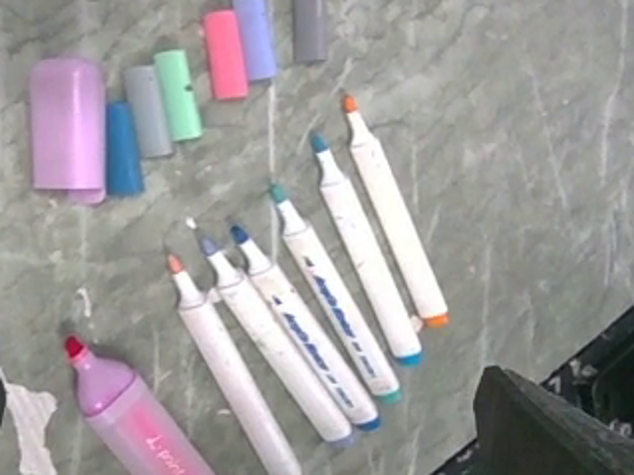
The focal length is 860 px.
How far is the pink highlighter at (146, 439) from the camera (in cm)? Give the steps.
Real size ~ 2.3 cm
Edges: (119, 460), (173, 419)
Apparent size = sqrt((173 - 119)**2 + (460 - 419)**2) = 68 px
Distance = focal length * real size / apparent size = 860 * 2.3 / 68 = 29.1 cm
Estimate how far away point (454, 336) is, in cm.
40.2
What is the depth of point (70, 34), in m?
0.28
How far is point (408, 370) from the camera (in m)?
0.39
